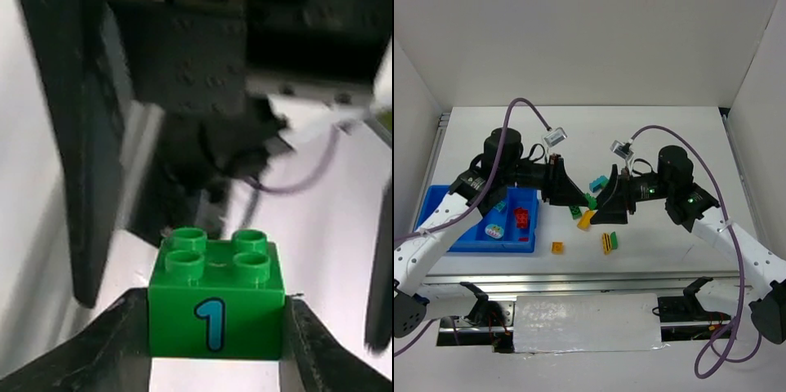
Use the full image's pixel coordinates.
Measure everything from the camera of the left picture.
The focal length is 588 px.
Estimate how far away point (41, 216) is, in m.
0.48
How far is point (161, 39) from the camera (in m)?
0.18
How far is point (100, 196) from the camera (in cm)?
17.3
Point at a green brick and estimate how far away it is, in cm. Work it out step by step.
Pixel: (213, 310)
Opposite edges: (148, 292), (283, 295)
Span in the image = √((283 - 148)² + (295 - 292)²) = 135 px
Actual span ≈ 3.2 cm
Depth = focal length · actual span / span in the image = 588 · 3.2 / 135 = 13.9 cm
